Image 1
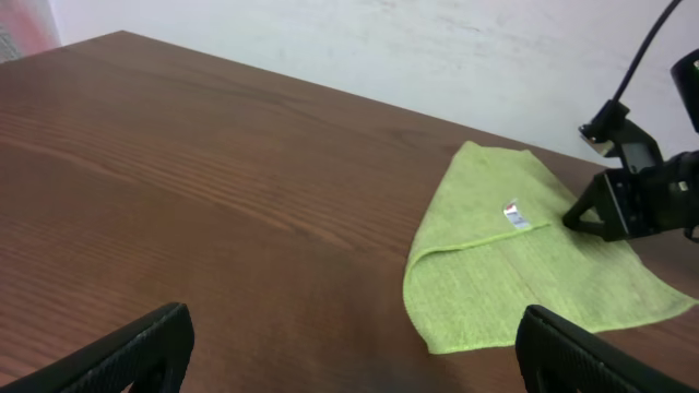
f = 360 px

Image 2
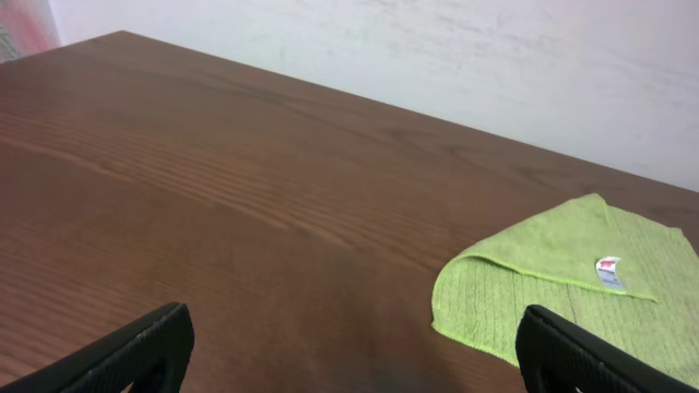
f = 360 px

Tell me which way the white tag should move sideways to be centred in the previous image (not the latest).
left
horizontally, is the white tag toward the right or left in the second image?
right
